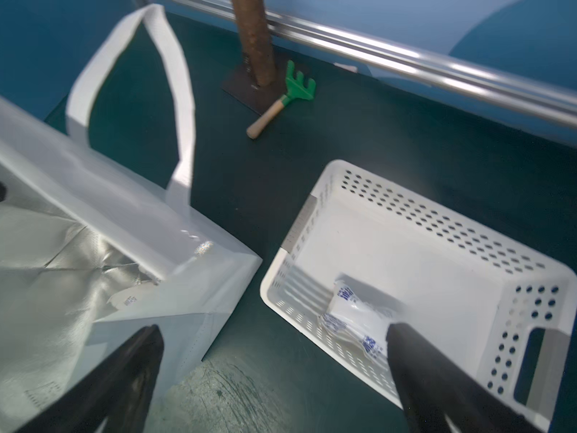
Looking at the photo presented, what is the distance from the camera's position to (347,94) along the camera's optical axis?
19.51 inches

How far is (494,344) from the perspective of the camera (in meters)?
0.35

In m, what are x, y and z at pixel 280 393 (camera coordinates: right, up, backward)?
(-0.013, -0.231, -0.351)

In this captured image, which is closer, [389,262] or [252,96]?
[389,262]

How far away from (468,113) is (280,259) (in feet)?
1.41

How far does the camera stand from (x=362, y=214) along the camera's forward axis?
16.48 inches

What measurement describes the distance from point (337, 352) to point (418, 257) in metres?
0.19

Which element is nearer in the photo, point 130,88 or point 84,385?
point 84,385

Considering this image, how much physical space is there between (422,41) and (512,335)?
0.43 m

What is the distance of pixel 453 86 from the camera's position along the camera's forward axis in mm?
418

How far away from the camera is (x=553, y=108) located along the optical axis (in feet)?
1.26

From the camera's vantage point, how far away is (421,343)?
8.7 cm

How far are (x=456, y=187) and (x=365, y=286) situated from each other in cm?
21.8

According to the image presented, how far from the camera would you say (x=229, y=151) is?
1.552 feet

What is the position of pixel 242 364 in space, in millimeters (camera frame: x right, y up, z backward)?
(-70, -204, -363)

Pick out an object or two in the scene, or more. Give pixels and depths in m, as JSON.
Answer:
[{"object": "white perforated plastic basket", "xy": [448, 231], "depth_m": 0.368}, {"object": "wooden handle", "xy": [279, 105], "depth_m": 0.478}]

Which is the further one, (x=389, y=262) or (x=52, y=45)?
(x=52, y=45)

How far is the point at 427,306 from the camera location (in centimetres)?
37.3
